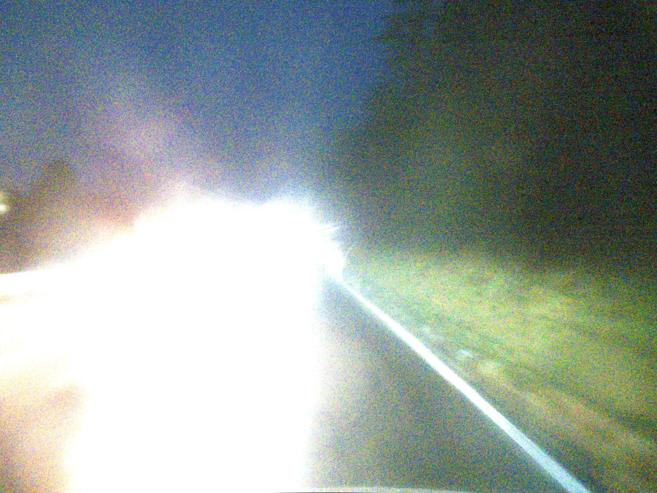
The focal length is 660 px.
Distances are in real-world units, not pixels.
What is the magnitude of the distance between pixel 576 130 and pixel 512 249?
11.1 ft

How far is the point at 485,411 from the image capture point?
6.47 m

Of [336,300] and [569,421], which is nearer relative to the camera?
[569,421]

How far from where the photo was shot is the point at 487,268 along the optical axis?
705 inches

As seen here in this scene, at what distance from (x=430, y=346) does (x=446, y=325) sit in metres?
2.50

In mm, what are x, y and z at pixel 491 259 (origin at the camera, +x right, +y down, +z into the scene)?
(4537, 330, 18515)

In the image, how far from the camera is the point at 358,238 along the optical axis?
59034mm

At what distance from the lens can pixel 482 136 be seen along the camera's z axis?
2381 centimetres

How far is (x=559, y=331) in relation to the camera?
9663 millimetres

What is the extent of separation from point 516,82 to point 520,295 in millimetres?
6931

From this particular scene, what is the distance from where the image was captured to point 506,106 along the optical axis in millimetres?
23308

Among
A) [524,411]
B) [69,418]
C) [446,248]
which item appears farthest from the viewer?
[446,248]

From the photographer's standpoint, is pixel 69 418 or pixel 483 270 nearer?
pixel 69 418

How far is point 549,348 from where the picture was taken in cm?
933

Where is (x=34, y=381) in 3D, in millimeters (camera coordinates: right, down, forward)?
(-3262, 1420, 7329)

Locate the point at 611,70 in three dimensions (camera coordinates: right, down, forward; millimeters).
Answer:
(5673, -3371, 13337)

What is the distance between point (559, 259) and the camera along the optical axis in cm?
1344

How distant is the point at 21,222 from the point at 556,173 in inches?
540

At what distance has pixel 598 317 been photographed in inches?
382

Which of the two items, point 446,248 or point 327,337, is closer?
point 327,337

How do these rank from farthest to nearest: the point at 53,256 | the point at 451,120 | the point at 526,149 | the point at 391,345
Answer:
1. the point at 451,120
2. the point at 526,149
3. the point at 53,256
4. the point at 391,345

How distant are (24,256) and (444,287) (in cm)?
1129

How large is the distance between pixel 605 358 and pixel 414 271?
1690 centimetres
